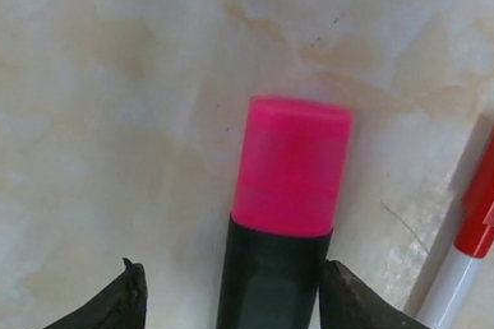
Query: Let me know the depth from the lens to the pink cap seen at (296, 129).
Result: 13.4cm.
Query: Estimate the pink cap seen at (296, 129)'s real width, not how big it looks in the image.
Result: 2.6cm.
